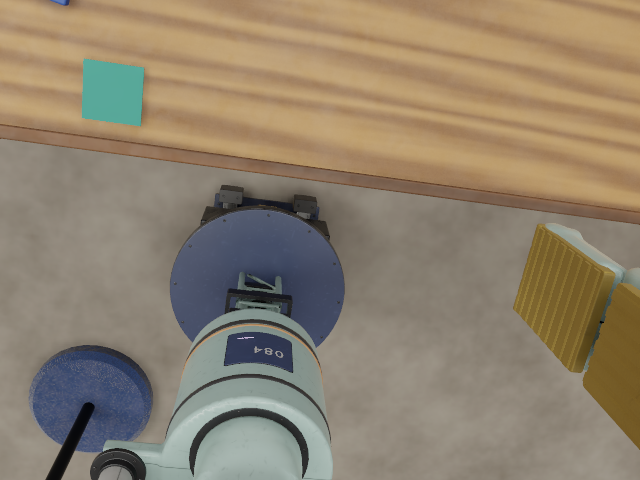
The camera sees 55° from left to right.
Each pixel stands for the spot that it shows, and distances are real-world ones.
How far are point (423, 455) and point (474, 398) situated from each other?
293 mm

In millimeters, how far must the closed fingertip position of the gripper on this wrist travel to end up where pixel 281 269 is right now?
1515

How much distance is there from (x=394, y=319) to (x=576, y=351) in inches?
75.76

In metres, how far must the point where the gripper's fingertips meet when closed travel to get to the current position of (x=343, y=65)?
0.812

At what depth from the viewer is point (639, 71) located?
998 mm

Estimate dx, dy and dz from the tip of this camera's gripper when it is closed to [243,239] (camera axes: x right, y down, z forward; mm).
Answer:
(-192, 0, 1474)

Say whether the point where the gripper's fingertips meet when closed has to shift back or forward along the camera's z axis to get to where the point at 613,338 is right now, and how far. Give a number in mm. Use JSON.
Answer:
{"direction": "back", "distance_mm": 41}

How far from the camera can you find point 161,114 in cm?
96.7

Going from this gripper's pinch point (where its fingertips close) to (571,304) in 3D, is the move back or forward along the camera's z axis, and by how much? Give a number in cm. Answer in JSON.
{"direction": "back", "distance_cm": 2.1}

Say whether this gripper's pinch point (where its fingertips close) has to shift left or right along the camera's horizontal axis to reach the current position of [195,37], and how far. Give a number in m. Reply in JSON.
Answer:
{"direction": "left", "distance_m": 0.173}

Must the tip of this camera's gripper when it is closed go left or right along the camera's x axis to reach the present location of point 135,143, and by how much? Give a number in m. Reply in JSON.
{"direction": "left", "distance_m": 0.276}

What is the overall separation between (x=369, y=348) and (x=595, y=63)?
4.346 ft

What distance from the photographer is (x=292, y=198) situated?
191.4 cm

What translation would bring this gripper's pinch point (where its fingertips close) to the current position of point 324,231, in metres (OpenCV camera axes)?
(0.030, -0.023, 1.561)

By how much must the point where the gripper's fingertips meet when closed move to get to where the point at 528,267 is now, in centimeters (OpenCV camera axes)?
(8.7, 1.1, 0.7)

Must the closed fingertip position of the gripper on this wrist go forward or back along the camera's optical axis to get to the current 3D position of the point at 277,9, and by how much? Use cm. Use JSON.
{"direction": "forward", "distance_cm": 72.9}

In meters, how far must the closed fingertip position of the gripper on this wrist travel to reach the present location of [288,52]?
0.805

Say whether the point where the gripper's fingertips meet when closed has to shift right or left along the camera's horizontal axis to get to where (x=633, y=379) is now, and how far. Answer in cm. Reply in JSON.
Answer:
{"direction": "right", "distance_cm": 9.3}

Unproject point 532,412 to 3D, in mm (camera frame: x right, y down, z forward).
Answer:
(777, 631, 2239)

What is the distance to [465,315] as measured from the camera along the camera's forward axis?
2091 mm
